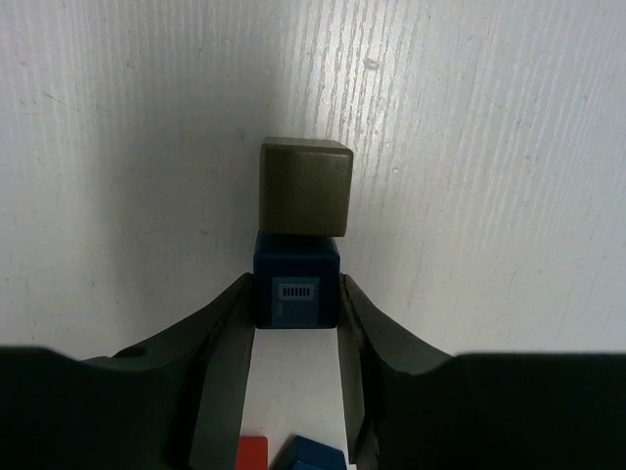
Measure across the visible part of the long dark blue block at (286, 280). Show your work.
Actual span ≈ 2.9 cm
Edge pixels: (255, 280), (338, 280)
Apparent span = 338 - 255 = 83 px
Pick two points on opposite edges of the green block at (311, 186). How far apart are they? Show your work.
Actual span ≈ 2.8 cm
Edge pixels: (260, 184), (349, 189)
Apparent span = sqrt((349 - 260)^2 + (189 - 184)^2) = 89 px
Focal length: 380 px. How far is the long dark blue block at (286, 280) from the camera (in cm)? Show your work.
Distance from the camera = focal length * actual span / apparent span = 380 * 2.9 / 83 = 13.3 cm
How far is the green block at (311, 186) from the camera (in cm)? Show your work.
Distance from the camera = focal length * actual span / apparent span = 380 * 2.8 / 89 = 12.0 cm
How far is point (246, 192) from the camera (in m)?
0.150
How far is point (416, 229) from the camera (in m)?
0.161
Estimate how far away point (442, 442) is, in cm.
3.9
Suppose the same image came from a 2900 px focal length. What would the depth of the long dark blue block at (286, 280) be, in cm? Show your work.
Distance from the camera = focal length * actual span / apparent span = 2900 * 2.9 / 83 = 101.3 cm
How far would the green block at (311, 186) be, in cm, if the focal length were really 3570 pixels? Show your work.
Distance from the camera = focal length * actual span / apparent span = 3570 * 2.8 / 89 = 112.3 cm
